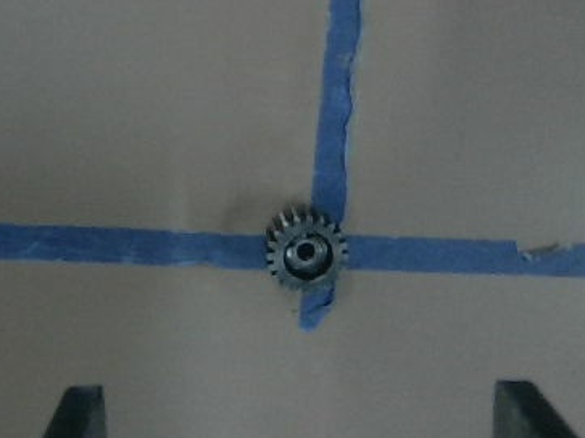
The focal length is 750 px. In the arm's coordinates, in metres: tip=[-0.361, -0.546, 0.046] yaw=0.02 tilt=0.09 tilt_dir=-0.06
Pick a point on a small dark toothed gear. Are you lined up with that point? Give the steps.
Small dark toothed gear: at (307, 247)
Where the gripper would land: (268, 327)
Offset right in the image: about 0.010 m
Offset up in the image: about 0.025 m
Image right, in the arm's axes = (cos(yaw), sin(yaw)) = (cos(0.02), sin(0.02)) = (1.000, 0.020)
Image up, in the arm's axes = (-sin(yaw), cos(yaw)) = (-0.020, 1.000)
Move = offset right * image right + offset up * image up = 0.010 * (1.000, 0.020) + 0.025 * (-0.020, 1.000) = (0.009, 0.025) m
New position = tip + move = (-0.361, -0.546) + (0.009, 0.025) = (-0.352, -0.521) m
Distance to move = sqrt(0.009^2 + 0.025^2) = 0.027 m
Lined up (within 0.02 m)? 0.027 >= 0.02, so no
